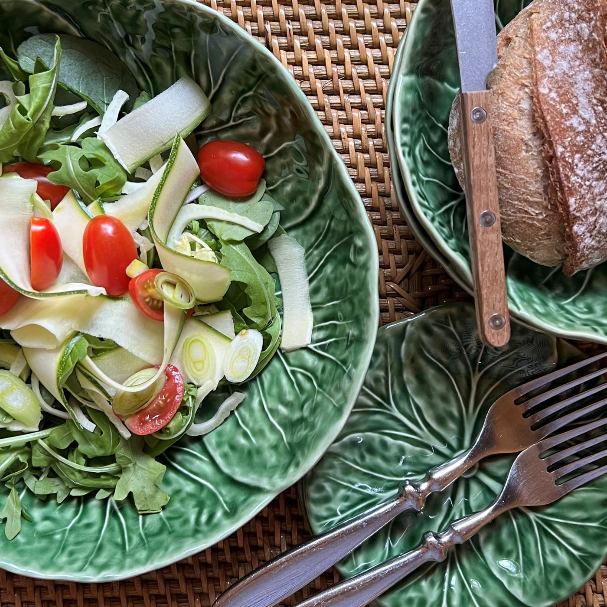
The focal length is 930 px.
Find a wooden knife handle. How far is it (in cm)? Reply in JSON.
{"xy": [485, 220], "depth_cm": 35.9}
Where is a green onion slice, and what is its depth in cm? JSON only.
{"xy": [137, 398], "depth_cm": 37.4}
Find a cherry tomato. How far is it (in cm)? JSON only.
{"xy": [109, 253], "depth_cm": 36.7}
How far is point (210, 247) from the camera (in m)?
0.384
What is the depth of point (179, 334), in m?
0.379
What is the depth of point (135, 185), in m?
0.385
